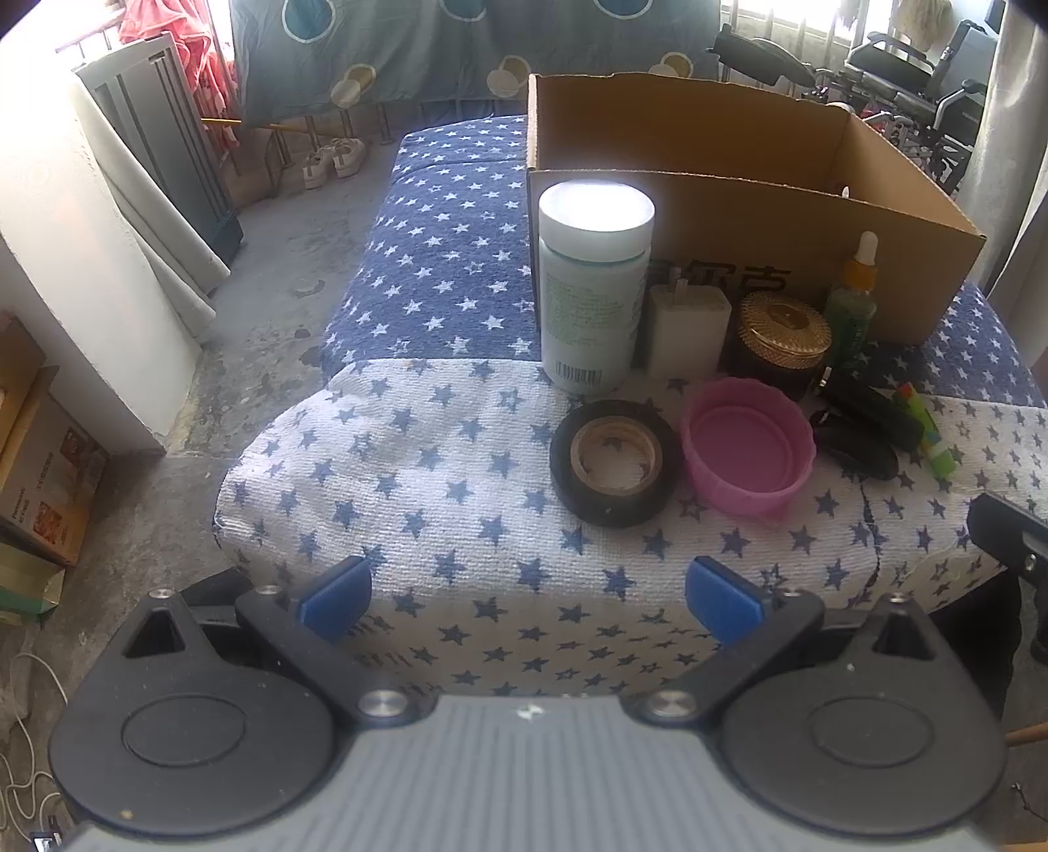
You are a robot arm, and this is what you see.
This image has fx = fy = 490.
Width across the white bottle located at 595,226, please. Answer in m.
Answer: 0.054 m
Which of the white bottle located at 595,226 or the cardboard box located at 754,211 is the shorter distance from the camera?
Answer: The white bottle
